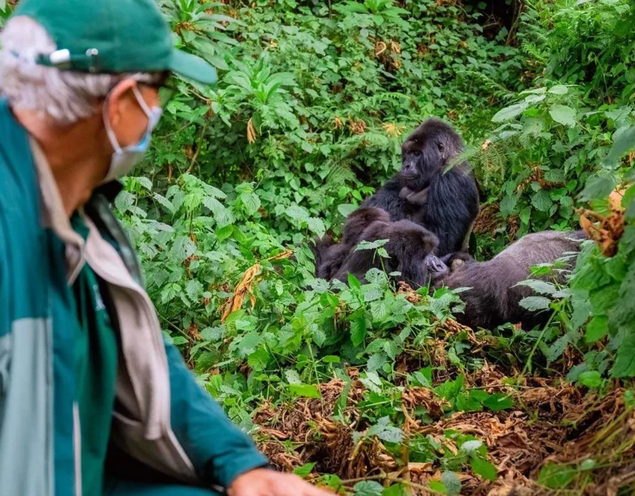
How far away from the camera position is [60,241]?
62.2 inches

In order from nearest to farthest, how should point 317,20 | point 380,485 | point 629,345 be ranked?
point 629,345 → point 380,485 → point 317,20

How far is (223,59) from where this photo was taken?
268 inches

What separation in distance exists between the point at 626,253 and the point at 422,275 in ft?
10.1

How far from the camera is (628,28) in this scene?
5.12 m

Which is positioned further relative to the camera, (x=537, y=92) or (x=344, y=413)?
(x=537, y=92)

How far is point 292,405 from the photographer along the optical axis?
3.43 m

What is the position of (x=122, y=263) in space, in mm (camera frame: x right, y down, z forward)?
(-420, 34, 1871)

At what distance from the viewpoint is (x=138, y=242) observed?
4.61 m

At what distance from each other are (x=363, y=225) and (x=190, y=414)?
12.9ft

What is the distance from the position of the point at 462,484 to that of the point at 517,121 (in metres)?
3.68

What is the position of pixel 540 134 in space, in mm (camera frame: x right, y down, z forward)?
(1238, -631, 4894)

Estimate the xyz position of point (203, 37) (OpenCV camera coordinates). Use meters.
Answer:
(-0.85, -1.57, 6.49)

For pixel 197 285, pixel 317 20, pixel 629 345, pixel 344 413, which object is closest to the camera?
pixel 629 345

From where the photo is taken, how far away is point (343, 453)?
303 cm

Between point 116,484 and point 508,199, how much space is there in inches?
170

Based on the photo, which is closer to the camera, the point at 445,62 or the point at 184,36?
the point at 184,36

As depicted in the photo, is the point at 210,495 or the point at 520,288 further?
the point at 520,288

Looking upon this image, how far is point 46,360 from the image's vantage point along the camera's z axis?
1.53m

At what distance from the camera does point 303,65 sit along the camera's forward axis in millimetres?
7594

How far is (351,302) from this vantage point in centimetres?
397

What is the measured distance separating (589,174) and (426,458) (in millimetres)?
2917

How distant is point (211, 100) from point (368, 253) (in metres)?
1.95
